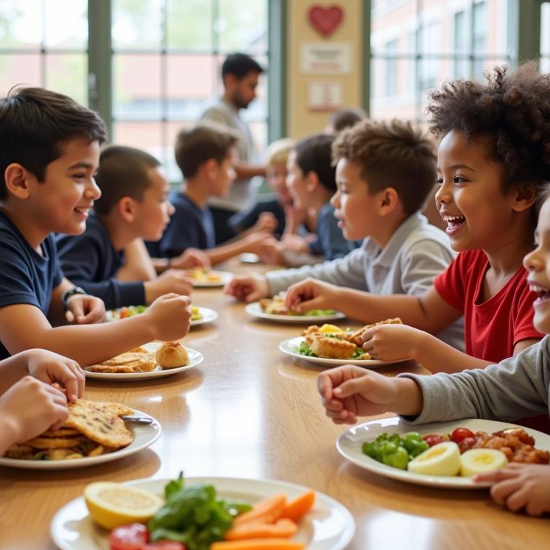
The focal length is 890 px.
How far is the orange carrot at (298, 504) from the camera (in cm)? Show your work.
Edges: (285, 518), (313, 491)
Actual size ≈ 4.3 cm
Size in the image = √((313 − 285)² + (518 − 491)²) = 39 px
Distance = focal length × actual size ÷ size in the image = 890 × 4.3 ÷ 39 = 98.1 cm
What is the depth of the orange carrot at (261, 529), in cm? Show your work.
Edges: (227, 532), (297, 530)
Actual size ≈ 7.3 cm
Size in the image = √((297 − 227)² + (532 − 530)²) = 70 px
Distance = focal length × actual size ÷ size in the image = 890 × 7.3 ÷ 70 = 92.8 cm
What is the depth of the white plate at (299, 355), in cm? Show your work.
Edges: (279, 346), (400, 362)
Actual size ≈ 24.9 cm
Size in the image = √((400 − 279)² + (362 − 346)²) = 122 px
Distance = focal length × actual size ÷ size in the image = 890 × 24.9 ÷ 122 = 181.6 cm
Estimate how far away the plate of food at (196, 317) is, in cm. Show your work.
Edges: (110, 310), (217, 318)
Actual size ≈ 29.1 cm
Size in the image = √((217 − 110)² + (318 − 310)²) = 107 px
Distance = focal length × actual size ÷ size in the image = 890 × 29.1 ÷ 107 = 242.0 cm
